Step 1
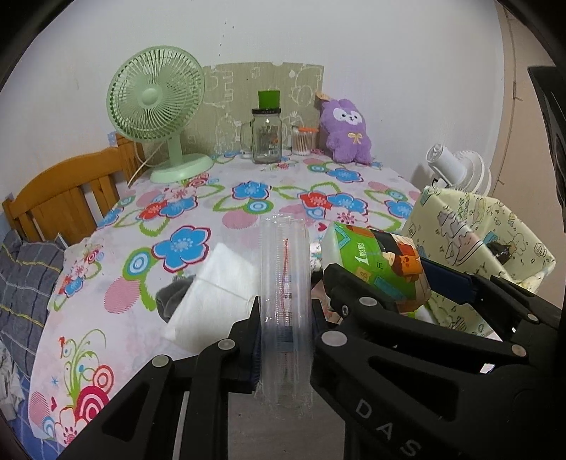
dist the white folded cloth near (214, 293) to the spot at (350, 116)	59.2 centimeters.
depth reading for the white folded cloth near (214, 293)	14.3 centimeters.
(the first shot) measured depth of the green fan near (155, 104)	31.9 centimeters.
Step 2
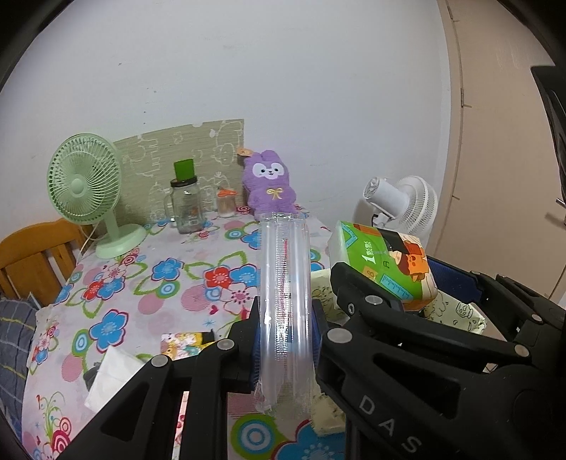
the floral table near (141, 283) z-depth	35.5 centimeters.
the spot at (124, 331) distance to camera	24.8 centimeters.
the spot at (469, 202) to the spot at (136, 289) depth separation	46.5 centimeters.
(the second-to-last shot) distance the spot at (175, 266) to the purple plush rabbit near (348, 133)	52.1 centimeters.
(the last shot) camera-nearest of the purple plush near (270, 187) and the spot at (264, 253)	The spot at (264, 253).
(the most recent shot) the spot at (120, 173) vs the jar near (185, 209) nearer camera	The spot at (120, 173).
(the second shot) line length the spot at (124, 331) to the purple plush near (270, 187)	48.3 centimeters.
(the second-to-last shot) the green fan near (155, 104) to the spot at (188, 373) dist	44.7 centimeters.
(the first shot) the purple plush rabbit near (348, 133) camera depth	53.0 centimeters.
